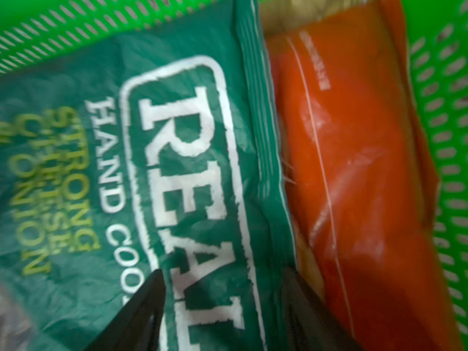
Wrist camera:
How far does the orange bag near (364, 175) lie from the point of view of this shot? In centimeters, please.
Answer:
8.5 centimetres, roughly.
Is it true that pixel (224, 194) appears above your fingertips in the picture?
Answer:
Yes.
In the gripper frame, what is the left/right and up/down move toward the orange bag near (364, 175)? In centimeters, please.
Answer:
That's 5.8 centimetres right and 4.6 centimetres up.
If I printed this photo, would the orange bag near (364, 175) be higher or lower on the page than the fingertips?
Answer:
In the photo, the orange bag near (364, 175) appears higher than the fingertips.
